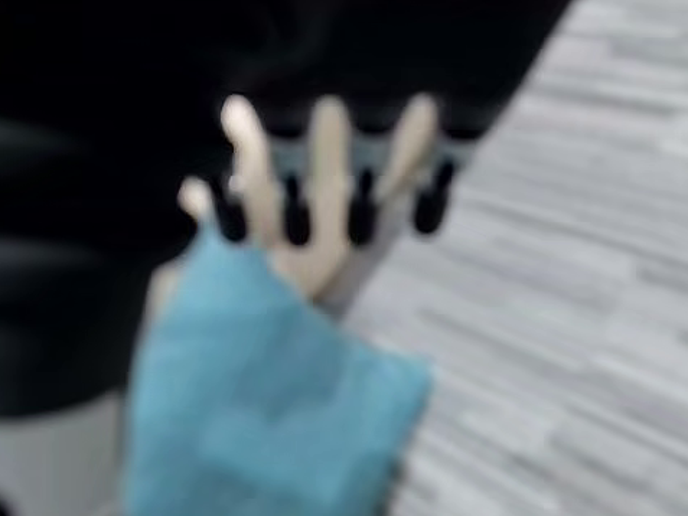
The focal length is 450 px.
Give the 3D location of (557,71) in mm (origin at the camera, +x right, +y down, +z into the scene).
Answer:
(373, -323, 852)

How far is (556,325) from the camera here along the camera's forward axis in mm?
603

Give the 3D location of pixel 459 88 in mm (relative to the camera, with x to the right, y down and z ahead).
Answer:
(17, -25, 71)

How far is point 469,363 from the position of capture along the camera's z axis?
0.605 metres

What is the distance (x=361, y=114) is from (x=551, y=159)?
0.764m

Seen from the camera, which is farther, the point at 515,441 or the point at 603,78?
the point at 603,78

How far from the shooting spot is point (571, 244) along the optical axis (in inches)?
26.13

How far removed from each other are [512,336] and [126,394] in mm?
572

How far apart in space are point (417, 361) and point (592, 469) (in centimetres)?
23.7

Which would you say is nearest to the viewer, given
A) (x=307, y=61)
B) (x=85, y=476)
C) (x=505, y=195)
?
(x=307, y=61)

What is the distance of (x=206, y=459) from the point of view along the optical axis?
14.92 inches

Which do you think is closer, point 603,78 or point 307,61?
point 307,61

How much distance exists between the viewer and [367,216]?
0.419 feet

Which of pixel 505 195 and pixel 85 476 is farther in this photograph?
pixel 505 195

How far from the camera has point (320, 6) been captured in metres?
0.058

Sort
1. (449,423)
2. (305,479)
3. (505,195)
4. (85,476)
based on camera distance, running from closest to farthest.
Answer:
(85,476) → (305,479) → (449,423) → (505,195)

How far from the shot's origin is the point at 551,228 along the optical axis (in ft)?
2.255

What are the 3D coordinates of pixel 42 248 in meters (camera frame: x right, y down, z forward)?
(-0.043, -0.001, 0.065)

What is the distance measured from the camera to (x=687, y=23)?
0.821 m

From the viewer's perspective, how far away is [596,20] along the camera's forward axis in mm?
887

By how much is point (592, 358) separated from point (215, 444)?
0.463 meters

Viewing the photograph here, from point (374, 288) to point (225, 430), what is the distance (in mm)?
377

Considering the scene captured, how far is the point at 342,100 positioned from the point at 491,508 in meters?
0.562
